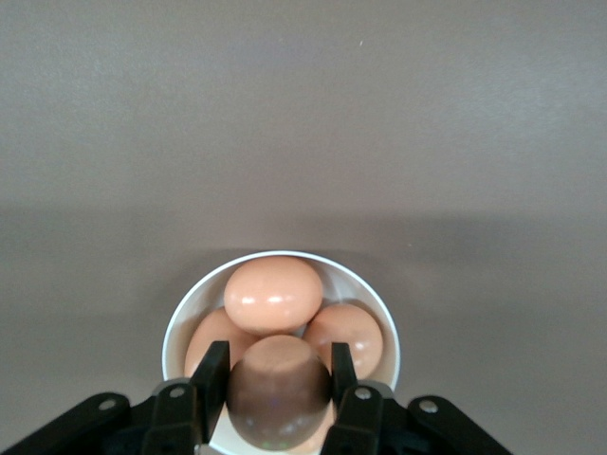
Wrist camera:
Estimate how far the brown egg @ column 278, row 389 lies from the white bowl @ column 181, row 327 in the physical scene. 7.5 centimeters
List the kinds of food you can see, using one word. Eggs
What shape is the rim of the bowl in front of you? Round
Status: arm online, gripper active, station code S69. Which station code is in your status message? S69
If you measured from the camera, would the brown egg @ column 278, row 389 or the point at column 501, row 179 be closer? The brown egg @ column 278, row 389
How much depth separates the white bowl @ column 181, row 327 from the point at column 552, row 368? 5.5 centimeters
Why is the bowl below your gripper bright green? It isn't green; it's white.
